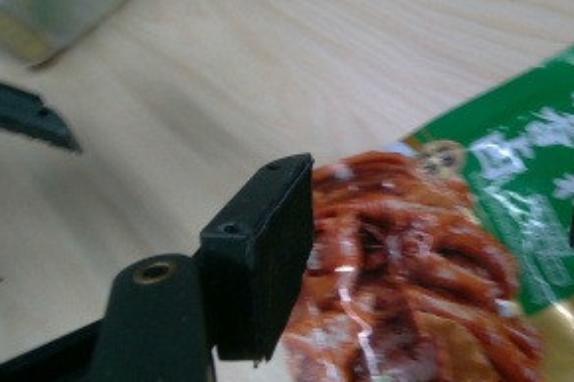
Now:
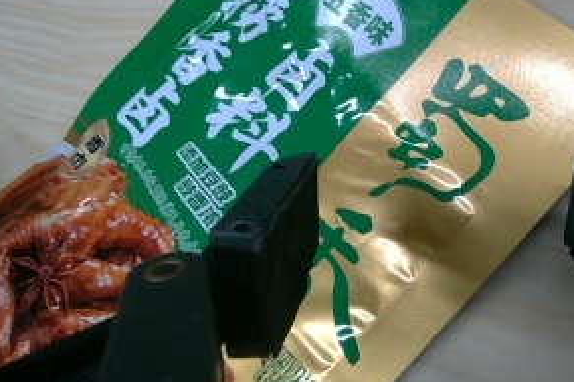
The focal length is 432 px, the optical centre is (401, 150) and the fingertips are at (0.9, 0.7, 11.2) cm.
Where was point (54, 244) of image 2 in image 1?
[401, 226]
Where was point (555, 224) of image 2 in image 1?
out of view
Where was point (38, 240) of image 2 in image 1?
[389, 217]
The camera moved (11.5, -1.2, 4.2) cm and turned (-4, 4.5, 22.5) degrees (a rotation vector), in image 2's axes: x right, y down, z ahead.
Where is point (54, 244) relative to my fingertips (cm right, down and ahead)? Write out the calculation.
Match in image 1: (401, 226)
Lens distortion: small
Corrected for the turn = (401, 226) rotated by (4, -4.5, -22.5) degrees = (391, 197)
Shift in x = 391 - 54 = 337 px
Pixels from centre = 391 - 401 = -10 px
Depth = (focal length * move right - pixels from centre * move ahead) / shift = (432 * 11.5 - (-10) * 4.2) / 337 = (4968 - (-42)) / 337 = 5010 / 337 = 14.9 cm
Right of the camera = (x - centre x) * depth / focal length = (54 - 401) * 14.9 / 432 = -12.0 cm
Down from the camera = (y - centre y) * depth / focal length = (244 - 150) * 14.9 / 432 = 3.2 cm
Offset = (right, down, depth) - fingertips = (-12.0, 3.2, 14.9) - (0.9, 0.7, 11.2) = (-12.9, 2.5, 3.7) cm
Between the fingers? no
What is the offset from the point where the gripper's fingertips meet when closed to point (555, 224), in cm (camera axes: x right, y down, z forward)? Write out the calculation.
Match in image 1: out of view, so can't triangulate
Depth: about 11.7 cm
Right of the camera = (x - centre x) * depth / focal length = (555 - 401) * 11.7 / 432 = 4.2 cm
Down from the camera = (y - centre y) * depth / focal length = (224 - 150) * 11.7 / 432 = 2.0 cm
Offset = (right, down, depth) - fingertips = (4.2, 2.0, 11.7) - (0.9, 0.7, 11.2) = (3.3, 1.3, 0.5) cm
Between the fingers? maybe
